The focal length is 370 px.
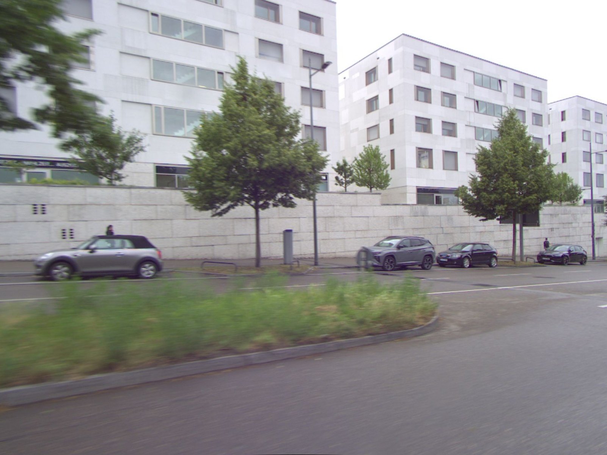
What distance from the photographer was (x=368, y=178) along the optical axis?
108 ft

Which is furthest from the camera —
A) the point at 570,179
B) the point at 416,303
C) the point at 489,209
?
the point at 570,179

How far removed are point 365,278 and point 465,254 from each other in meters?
16.9

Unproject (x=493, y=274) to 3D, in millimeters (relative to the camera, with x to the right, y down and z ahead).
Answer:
(8457, 2004, 16692)

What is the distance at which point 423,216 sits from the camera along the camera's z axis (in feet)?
99.4

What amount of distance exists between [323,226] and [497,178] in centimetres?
1214

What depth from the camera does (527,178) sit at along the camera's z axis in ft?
76.6

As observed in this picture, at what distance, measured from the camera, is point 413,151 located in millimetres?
36642

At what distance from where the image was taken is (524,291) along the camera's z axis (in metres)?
10.6

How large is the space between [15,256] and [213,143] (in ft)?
33.4

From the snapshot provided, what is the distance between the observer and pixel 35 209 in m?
17.0

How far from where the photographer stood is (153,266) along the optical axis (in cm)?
1275

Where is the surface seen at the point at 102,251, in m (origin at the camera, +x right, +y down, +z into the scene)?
(-6.48, 0.74, 11.94)

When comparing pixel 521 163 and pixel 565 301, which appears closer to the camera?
pixel 565 301

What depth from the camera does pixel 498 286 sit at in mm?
11824

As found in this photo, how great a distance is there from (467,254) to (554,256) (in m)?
10.0

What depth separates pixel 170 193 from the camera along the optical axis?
20089 millimetres

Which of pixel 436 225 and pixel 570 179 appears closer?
pixel 436 225

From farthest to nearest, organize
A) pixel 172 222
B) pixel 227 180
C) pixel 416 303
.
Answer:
pixel 172 222 > pixel 227 180 > pixel 416 303

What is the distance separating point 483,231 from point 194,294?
33268 millimetres

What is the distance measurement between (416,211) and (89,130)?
2712cm

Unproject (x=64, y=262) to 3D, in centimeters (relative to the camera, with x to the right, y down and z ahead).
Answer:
(-739, 104, 1145)

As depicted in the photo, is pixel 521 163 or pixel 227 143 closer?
pixel 227 143
